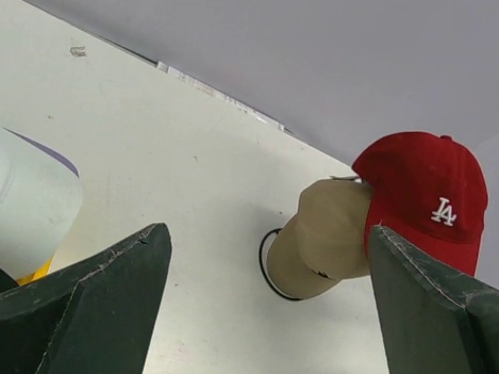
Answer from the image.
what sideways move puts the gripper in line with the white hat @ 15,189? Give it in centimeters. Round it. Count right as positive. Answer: -29
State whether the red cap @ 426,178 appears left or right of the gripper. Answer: right
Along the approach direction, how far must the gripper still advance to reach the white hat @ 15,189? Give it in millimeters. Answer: 199
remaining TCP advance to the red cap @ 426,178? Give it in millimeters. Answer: 263
